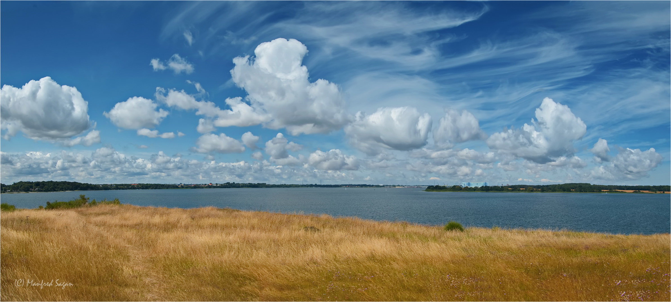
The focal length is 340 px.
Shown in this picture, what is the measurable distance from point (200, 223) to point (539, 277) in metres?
23.2

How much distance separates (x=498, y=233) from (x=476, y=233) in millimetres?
1576

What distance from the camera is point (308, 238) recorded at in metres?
17.0

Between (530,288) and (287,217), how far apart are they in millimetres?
26405

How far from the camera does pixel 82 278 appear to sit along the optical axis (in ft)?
30.0

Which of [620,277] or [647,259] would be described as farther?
[647,259]

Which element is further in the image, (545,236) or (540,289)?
(545,236)

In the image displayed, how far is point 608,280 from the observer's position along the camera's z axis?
8953 millimetres

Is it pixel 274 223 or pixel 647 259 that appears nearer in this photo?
pixel 647 259

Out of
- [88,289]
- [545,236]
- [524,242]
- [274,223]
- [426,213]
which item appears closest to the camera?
[88,289]

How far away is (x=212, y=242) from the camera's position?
48.4 ft

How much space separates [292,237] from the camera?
685 inches

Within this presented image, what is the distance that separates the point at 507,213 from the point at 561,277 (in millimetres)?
66009

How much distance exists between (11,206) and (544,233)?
52.6m

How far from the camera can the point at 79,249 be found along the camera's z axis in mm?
11992

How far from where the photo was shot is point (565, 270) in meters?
10.2

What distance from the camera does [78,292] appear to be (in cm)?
814

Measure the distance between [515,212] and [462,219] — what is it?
24.5 m

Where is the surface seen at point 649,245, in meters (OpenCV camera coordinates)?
(14.75, 4.43, 15.83)

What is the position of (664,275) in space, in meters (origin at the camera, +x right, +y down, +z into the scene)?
(9.20, 3.47, 9.41)

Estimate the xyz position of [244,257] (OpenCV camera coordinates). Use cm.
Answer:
(-319, 373, 1184)

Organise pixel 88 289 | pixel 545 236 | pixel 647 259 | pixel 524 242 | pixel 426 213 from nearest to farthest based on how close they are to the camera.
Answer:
1. pixel 88 289
2. pixel 647 259
3. pixel 524 242
4. pixel 545 236
5. pixel 426 213

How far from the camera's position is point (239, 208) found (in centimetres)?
7638
